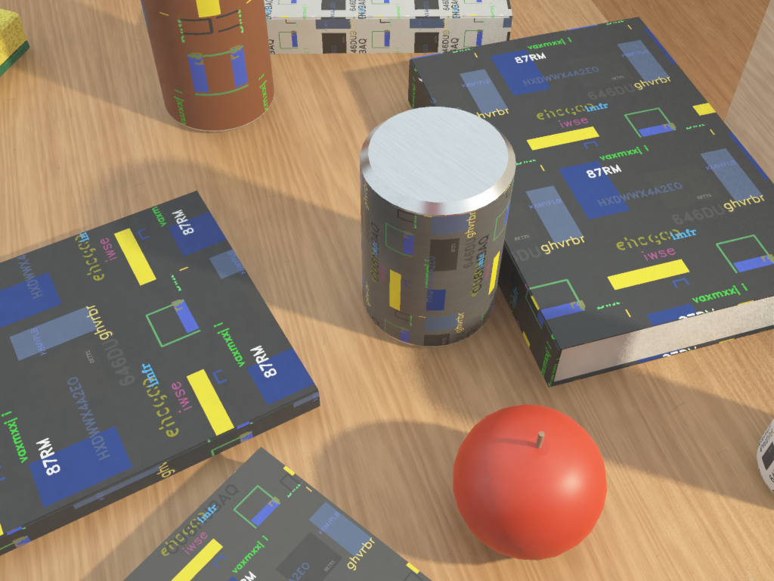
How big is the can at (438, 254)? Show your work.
Real size ≈ 12.6 cm
Edges: (438, 107), (438, 346)
Size in the image = 346 − 107 = 239 px
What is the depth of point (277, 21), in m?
0.633
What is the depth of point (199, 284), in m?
0.500
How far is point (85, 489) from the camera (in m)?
0.422
